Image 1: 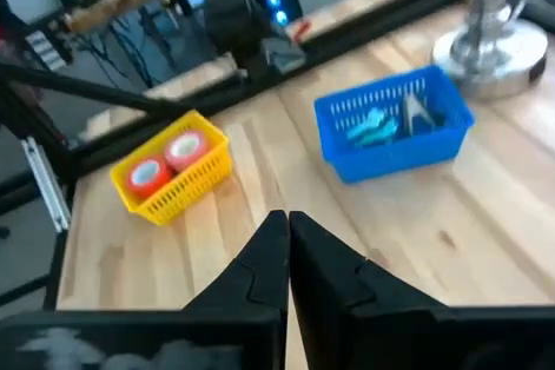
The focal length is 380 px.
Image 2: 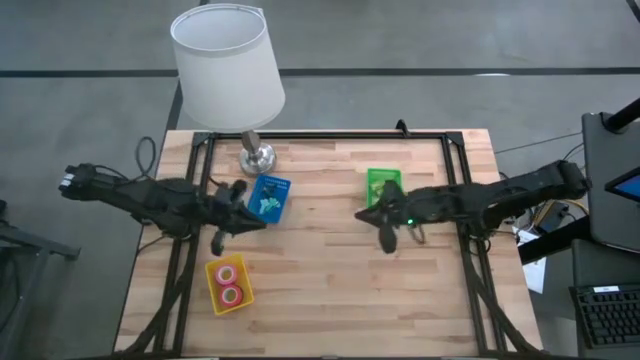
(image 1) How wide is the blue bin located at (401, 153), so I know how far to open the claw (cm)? 15.4
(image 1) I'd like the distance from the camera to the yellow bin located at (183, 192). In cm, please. 49.9
